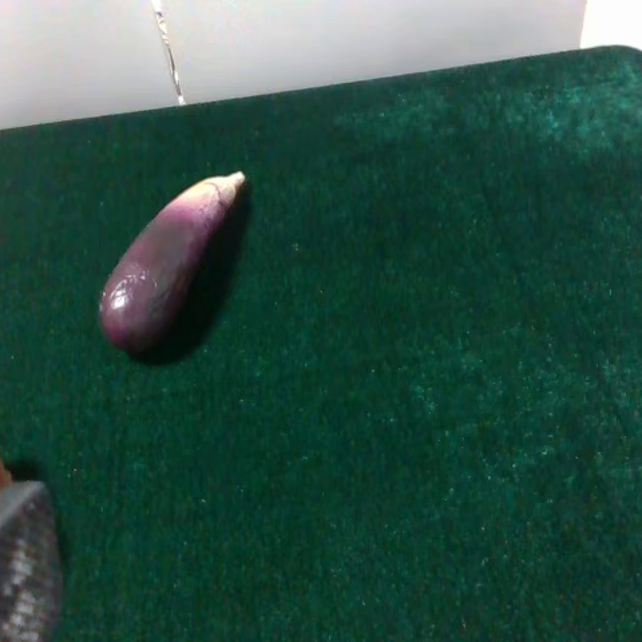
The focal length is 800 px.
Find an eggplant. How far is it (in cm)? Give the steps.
Location: (143, 294)
Opposite edges: (136, 238), (197, 269)
Apparent size = sqrt((197 - 136)**2 + (269 - 238)**2) = 68 px
Real size ~ 4.1 cm
Distance from the camera = focal length * real size / apparent size = 800 * 4.1 / 68 = 48.2 cm
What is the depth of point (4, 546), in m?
0.096
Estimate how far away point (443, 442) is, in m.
0.436
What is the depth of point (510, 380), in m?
0.460
